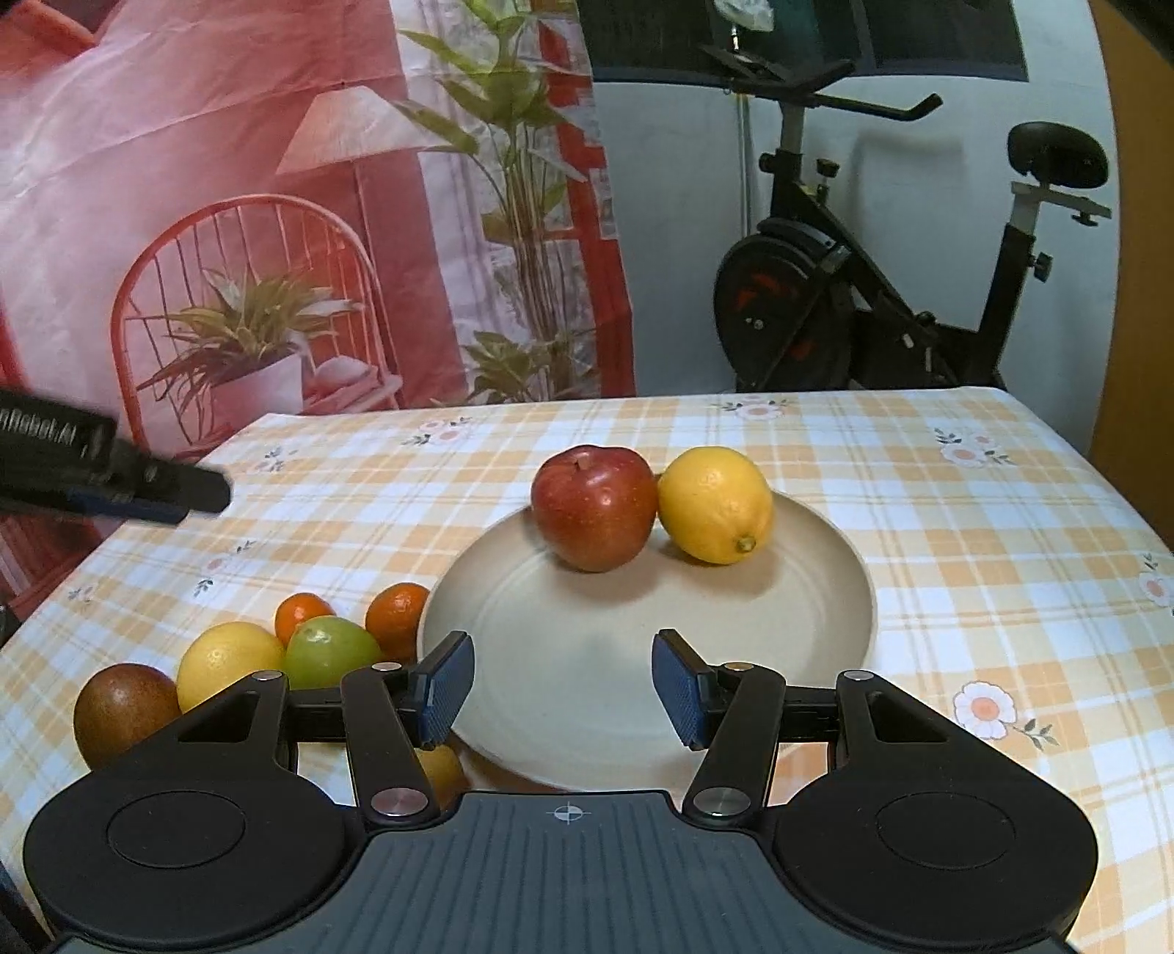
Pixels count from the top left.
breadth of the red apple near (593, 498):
5.9cm
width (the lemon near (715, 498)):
5.3cm
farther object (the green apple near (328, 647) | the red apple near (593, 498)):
The red apple
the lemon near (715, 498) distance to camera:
23.8cm
